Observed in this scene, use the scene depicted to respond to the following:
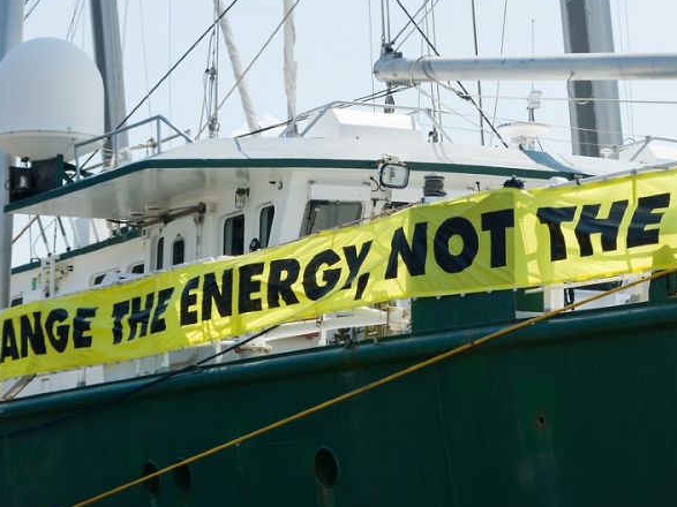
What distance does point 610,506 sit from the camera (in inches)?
326

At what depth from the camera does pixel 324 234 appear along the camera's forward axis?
1024 cm

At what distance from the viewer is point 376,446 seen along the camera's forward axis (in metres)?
9.47

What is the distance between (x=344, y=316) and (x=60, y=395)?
2431 mm

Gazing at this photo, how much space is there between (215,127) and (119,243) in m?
1.39

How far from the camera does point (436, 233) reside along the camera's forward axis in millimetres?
9412

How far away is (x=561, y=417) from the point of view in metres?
8.51

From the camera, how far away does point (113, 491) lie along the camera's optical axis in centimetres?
1139

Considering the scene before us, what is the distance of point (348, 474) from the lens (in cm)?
963

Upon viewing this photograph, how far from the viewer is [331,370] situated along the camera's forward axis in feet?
32.0

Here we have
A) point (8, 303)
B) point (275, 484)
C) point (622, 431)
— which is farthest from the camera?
point (8, 303)

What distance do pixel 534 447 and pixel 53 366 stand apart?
16.4ft

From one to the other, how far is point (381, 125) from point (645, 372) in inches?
229

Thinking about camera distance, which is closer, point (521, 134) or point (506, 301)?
point (506, 301)

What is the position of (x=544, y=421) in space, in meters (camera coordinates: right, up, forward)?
(1.08, -0.88, 8.58)

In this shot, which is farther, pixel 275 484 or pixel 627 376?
pixel 275 484

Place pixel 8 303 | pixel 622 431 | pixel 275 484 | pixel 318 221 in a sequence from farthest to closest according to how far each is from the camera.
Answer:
pixel 8 303, pixel 318 221, pixel 275 484, pixel 622 431

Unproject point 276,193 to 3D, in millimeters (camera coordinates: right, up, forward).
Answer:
(-466, 457, 12788)

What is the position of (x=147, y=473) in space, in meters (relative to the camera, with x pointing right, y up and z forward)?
(-1.28, -1.48, 11.26)

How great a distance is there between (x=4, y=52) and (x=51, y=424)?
237 inches

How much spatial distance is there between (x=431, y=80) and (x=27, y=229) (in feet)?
15.8

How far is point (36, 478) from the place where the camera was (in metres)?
12.4

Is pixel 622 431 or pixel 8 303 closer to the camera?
pixel 622 431
